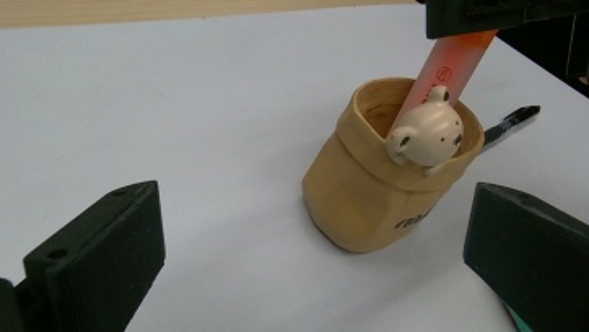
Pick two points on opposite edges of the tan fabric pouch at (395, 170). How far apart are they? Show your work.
Actual span ≈ 6.6 cm
Endpoints: (337, 125), (434, 201)
Span in the image = √((434 - 337)² + (201 - 125)²) = 123 px
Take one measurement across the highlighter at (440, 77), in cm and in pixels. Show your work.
Actual span ≈ 2.2 cm
Endpoints: (424, 68), (460, 89)
Span in the image = √((460 - 424)² + (89 - 68)²) = 42 px
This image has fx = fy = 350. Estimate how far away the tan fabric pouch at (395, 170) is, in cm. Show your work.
Distance = focal length · actual span / span in the image = 350 · 6.6 / 123 = 18.8 cm
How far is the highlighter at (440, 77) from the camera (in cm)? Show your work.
Distance = focal length · actual span / span in the image = 350 · 2.2 / 42 = 18.3 cm
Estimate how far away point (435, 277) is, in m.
0.217
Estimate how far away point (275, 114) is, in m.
0.282
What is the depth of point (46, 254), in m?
0.063
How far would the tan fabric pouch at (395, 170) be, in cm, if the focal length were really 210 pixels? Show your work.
Distance = focal length · actual span / span in the image = 210 · 6.6 / 123 = 11.3 cm
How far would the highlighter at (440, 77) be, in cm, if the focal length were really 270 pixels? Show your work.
Distance = focal length · actual span / span in the image = 270 · 2.2 / 42 = 14.1 cm
